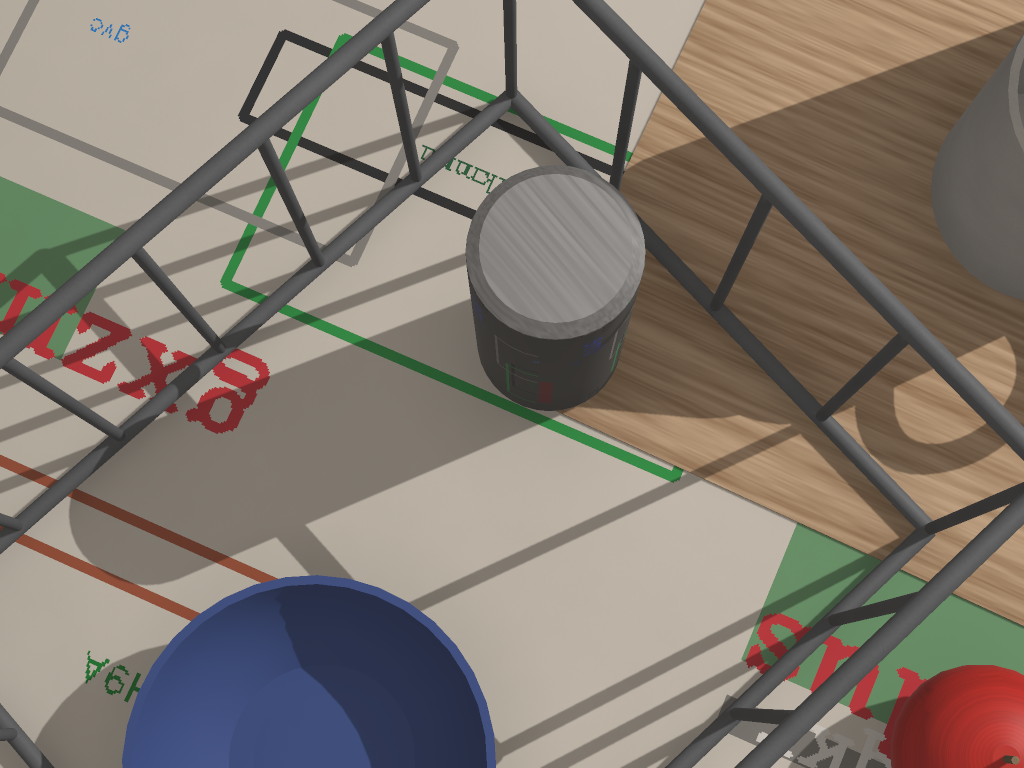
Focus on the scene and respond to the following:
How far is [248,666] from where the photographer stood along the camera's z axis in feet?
1.950

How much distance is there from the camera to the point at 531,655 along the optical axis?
0.606 meters

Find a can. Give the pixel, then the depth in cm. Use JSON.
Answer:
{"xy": [553, 284], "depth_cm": 49.2}

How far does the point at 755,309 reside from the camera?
2.059ft

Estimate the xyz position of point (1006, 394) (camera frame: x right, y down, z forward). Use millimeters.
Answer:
(182, 4, 621)

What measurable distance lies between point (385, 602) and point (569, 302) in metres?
0.139

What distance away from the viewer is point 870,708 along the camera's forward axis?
60.2 cm

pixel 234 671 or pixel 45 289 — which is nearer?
pixel 234 671

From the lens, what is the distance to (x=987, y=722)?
54.7 cm

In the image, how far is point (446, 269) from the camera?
2.074 feet

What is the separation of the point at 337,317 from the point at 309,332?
0.012m

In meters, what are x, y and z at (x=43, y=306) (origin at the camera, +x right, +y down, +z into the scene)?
(-0.130, -0.022, 0.470)

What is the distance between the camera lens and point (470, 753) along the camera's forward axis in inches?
22.57

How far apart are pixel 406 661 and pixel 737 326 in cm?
17.0

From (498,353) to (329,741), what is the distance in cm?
15.7

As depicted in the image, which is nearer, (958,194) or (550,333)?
(550,333)

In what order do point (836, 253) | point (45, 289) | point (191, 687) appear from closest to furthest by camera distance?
point (836, 253) → point (191, 687) → point (45, 289)

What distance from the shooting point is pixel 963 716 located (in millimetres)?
550
